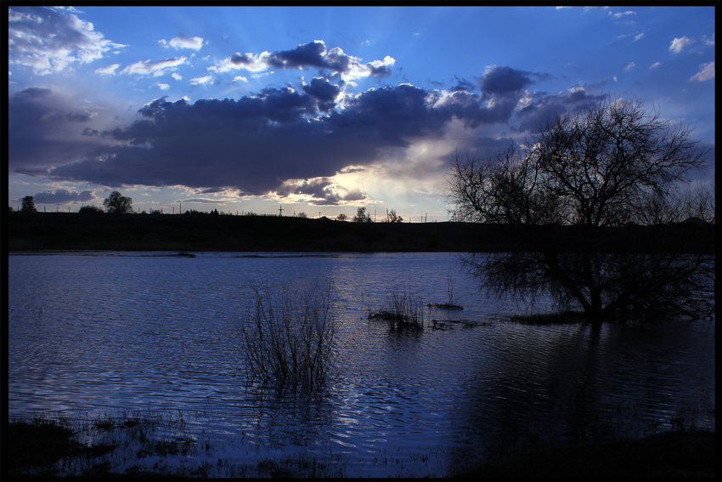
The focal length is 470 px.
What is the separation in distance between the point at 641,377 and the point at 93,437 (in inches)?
424

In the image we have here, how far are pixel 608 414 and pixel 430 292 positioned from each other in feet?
62.7

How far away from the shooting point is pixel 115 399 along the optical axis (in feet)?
28.8

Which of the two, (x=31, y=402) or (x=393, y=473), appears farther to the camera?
(x=31, y=402)

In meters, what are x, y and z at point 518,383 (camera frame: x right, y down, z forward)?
(3.35, 3.03, 10.04)

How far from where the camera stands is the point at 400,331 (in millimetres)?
15906

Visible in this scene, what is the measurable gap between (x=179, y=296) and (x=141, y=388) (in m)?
15.1

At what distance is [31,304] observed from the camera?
20391 millimetres

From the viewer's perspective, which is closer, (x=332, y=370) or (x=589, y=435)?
(x=589, y=435)

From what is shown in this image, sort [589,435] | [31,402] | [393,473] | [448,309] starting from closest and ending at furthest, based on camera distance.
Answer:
[393,473], [589,435], [31,402], [448,309]

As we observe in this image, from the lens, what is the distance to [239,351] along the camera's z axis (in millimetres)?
12633

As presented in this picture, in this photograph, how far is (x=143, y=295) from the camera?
2400 centimetres

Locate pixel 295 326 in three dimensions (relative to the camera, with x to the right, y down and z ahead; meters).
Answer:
(-2.16, 2.78, 15.48)

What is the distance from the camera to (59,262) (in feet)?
148

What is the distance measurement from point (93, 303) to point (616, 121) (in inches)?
885

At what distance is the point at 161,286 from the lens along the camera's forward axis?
28.0 meters

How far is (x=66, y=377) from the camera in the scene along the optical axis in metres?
10.2

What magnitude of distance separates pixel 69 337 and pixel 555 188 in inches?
663

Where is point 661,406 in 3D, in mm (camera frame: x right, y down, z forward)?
(5401, 2979, 8500)

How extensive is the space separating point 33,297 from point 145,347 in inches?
522

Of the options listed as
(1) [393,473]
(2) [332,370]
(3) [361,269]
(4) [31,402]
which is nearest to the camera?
(1) [393,473]

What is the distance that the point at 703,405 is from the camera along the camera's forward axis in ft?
27.9

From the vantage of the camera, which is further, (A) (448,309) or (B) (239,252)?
(B) (239,252)
